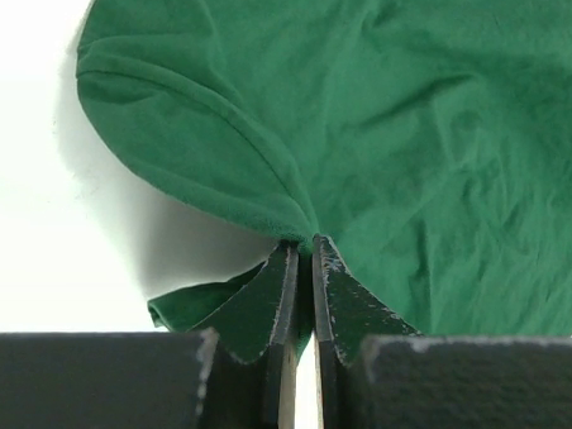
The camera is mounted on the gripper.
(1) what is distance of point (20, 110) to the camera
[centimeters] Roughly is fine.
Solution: 24
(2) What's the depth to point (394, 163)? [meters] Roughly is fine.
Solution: 0.37
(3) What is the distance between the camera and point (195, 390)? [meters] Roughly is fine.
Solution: 0.04
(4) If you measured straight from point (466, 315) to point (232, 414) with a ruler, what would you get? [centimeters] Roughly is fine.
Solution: 43
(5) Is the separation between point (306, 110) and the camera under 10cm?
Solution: no
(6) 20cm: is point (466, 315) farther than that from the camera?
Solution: yes
